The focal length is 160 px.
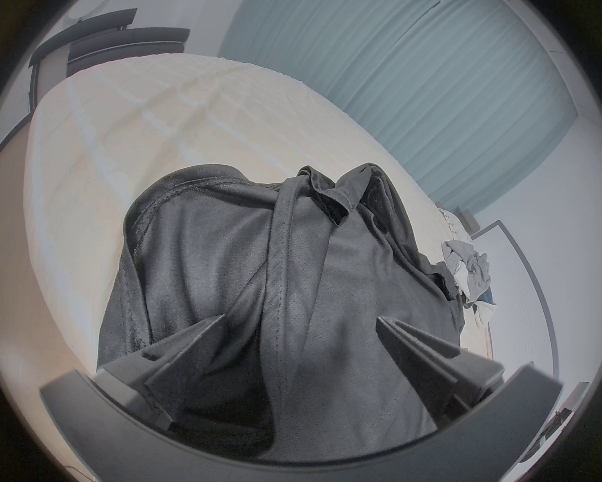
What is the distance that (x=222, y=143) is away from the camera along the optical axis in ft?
0.508

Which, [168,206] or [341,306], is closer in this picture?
[168,206]

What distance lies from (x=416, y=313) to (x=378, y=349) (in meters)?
0.108

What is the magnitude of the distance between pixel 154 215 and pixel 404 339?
0.538ft

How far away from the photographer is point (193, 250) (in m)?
0.091

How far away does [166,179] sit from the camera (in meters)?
0.095

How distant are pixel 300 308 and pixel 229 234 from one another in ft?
0.231

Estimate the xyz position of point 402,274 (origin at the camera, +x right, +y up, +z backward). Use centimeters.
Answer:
(14.6, -4.8, -20.7)

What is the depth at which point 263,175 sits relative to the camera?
0.163 meters

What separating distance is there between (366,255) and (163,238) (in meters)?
0.190

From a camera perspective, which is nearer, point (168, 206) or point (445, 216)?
point (168, 206)

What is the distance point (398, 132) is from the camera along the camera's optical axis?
3.694ft

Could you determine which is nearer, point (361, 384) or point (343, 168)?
point (361, 384)

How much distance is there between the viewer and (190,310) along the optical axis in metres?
0.075

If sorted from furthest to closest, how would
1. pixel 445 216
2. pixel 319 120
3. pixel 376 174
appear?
pixel 445 216 > pixel 319 120 > pixel 376 174

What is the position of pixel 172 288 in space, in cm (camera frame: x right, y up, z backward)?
(-7.1, -2.6, -7.4)

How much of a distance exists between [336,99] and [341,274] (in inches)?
64.91

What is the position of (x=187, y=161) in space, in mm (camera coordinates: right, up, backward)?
(-103, 71, -120)

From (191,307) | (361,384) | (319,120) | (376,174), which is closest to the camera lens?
(191,307)

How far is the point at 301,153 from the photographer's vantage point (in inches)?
9.20

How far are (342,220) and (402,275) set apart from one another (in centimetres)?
12.7

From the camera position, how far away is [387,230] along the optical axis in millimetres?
204

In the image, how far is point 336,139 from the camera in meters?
0.378
